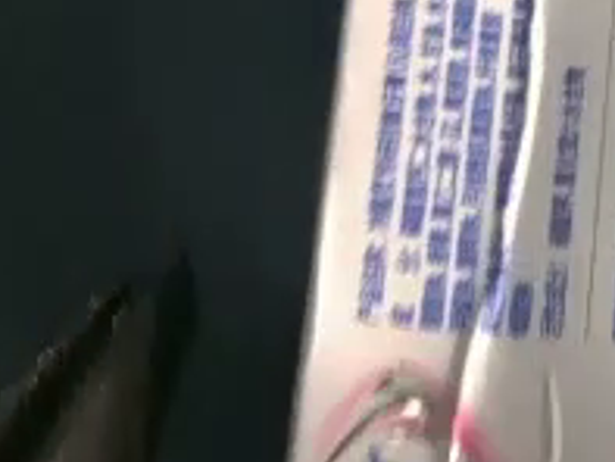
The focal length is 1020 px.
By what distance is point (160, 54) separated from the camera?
0.162 meters

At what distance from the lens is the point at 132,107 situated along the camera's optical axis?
16.0 cm

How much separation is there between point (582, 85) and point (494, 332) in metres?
0.025

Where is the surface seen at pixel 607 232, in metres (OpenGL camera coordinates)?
(0.028, 0.000, -0.092)

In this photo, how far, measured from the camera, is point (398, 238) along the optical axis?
0.314ft

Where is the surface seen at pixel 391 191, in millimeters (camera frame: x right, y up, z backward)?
(8, 4, -97)

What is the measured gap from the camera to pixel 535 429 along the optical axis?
8.9cm

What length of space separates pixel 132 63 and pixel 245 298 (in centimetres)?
3.9

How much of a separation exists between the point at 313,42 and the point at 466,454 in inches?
3.33

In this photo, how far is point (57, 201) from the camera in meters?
0.158

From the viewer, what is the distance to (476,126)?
0.319 feet

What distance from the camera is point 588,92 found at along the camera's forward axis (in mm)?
96

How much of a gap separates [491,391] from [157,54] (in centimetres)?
9.0

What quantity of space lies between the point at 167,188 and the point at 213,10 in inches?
1.11

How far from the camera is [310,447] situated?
9.3 cm

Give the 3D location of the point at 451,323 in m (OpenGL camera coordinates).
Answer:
(0.013, -0.008, -0.093)

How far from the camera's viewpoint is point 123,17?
164 mm
